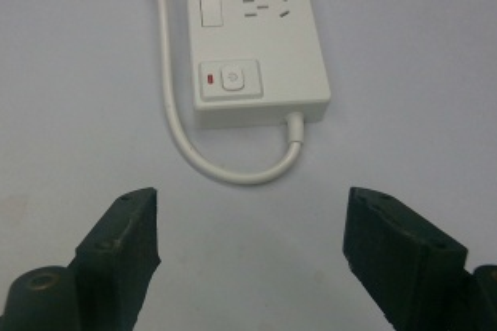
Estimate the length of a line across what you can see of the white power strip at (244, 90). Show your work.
Physical size ≈ 10.5 cm
Endpoints: (164, 94), (329, 87)
Size in the image = √((329 − 164)² + (94 − 87)²) = 165 px
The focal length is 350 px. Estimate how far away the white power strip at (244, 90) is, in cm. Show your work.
Distance from the camera = focal length × physical size / size in the image = 350 × 10.5 / 165 = 22.3 cm
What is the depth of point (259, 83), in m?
0.214
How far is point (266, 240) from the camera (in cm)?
20.8
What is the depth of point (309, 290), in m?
0.199
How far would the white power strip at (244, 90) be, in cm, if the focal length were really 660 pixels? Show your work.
Distance from the camera = focal length × physical size / size in the image = 660 × 10.5 / 165 = 42.0 cm
